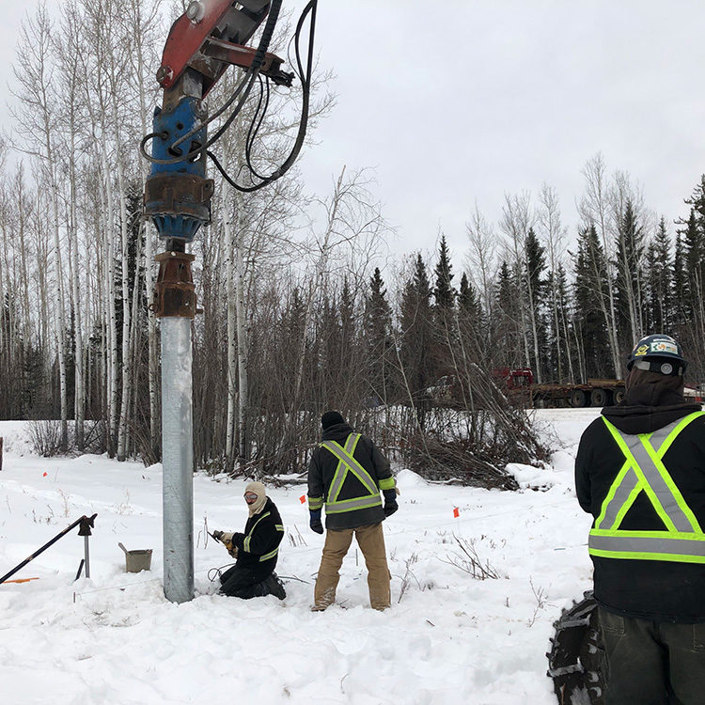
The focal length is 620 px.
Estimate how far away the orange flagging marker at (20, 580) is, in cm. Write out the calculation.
Opposite edges: (5, 582), (38, 579)
Real size parallel to the image plane ≈ 29.4 cm
Size in pixels = √((38 − 5)² + (582 − 579)²) = 33 px
Depth = focal length × real size ÷ size in pixels = 620 × 29.4 ÷ 33 = 552.4 cm
